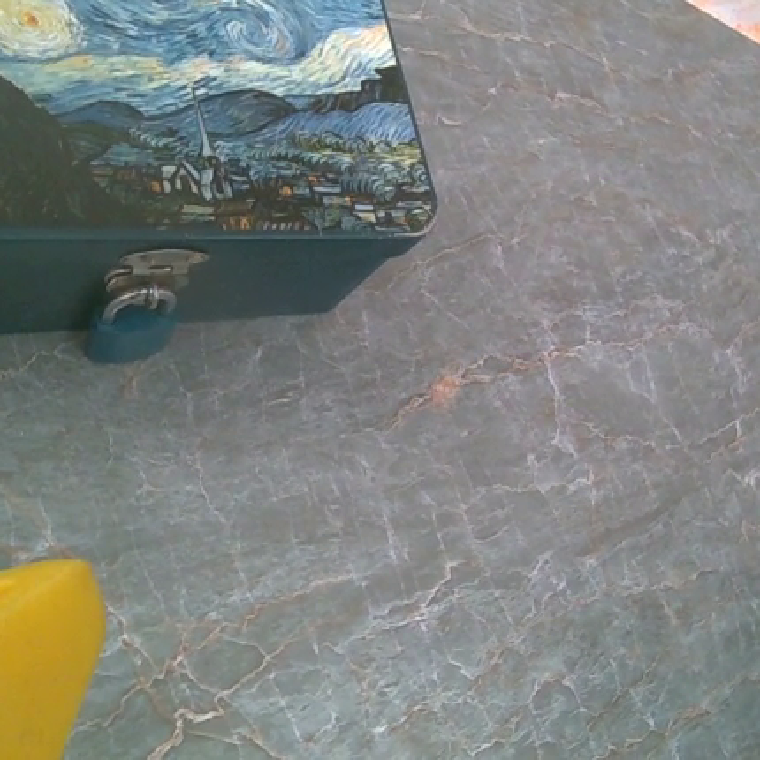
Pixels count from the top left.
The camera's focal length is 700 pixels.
Work out how the tool tip must move in its own frame to touch the starry-night painting.
A. left 9 cm / up 6 cm / forward 12 cm
B. right 9 cm / up 6 cm / forward 12 cm
C. right 9 cm / down 6 cm / forward 12 cm
D. left 9 cm / down 6 cm / forward 12 cm
A

What's the fingertip-to-target distance if the target is the tiny teal padlock?
A. 30 cm
B. 16 cm
B

